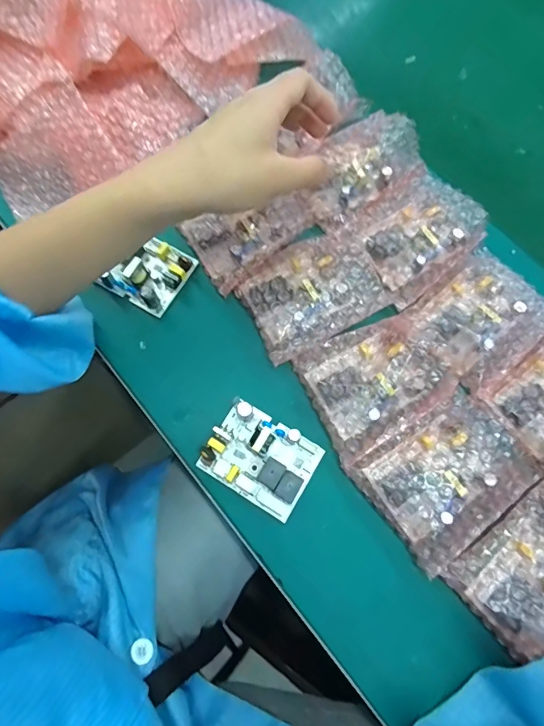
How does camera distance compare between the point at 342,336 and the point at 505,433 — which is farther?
the point at 342,336

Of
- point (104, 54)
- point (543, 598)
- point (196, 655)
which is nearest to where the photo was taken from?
point (543, 598)

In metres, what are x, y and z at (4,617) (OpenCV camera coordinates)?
(-0.179, 0.171, 0.296)

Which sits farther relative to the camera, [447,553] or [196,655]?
[196,655]

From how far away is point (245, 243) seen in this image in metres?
0.371

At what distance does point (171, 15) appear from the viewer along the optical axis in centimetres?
42.7

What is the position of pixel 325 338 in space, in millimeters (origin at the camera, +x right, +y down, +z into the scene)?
(44, -20, 357)

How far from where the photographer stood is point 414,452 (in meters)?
0.332

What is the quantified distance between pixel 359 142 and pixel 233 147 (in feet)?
0.544

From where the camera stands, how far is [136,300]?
38.4cm

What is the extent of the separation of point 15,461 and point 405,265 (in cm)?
43.0

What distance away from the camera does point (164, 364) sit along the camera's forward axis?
1.225 ft

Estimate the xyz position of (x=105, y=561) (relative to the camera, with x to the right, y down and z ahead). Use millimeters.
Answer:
(-161, 191, 426)

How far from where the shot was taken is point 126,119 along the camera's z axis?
40.2 cm

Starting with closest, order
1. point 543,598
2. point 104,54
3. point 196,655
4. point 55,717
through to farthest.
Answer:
point 55,717
point 543,598
point 104,54
point 196,655

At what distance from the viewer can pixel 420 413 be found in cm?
33.7

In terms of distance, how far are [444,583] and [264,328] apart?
232 mm

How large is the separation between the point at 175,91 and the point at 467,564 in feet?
1.596

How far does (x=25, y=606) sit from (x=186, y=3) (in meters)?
0.547

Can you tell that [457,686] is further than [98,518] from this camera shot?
No

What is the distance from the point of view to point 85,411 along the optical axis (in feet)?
1.609

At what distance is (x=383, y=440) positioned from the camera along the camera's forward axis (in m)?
0.334

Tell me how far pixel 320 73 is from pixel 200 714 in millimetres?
609
